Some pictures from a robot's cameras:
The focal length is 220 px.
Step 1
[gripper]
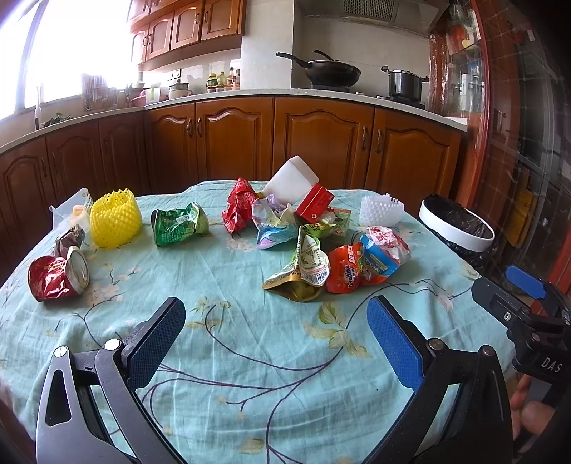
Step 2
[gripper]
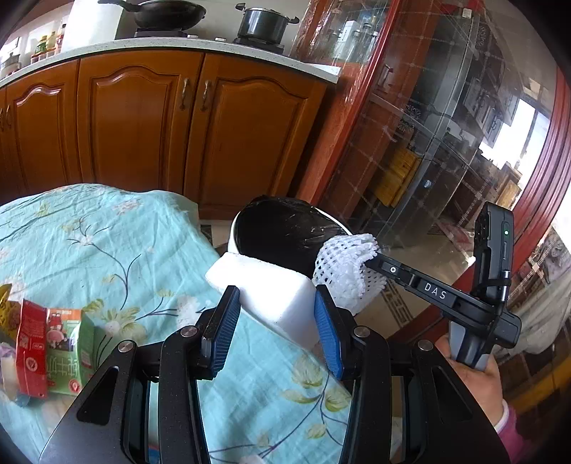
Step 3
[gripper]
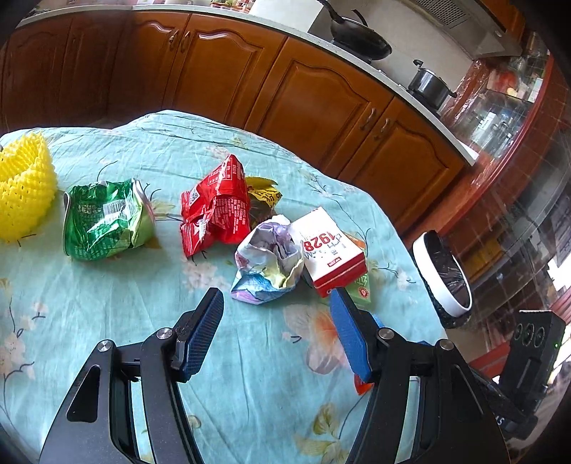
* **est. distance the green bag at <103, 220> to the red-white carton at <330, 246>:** 19.1 cm
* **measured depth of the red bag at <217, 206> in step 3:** 16.8 cm
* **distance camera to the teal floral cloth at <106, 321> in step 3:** 10.7 cm
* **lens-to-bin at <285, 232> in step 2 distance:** 39.0 cm
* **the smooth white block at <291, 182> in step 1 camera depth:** 29.6 cm
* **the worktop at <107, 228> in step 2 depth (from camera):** 23.8 cm
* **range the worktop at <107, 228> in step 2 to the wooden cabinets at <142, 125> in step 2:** 53.3 cm
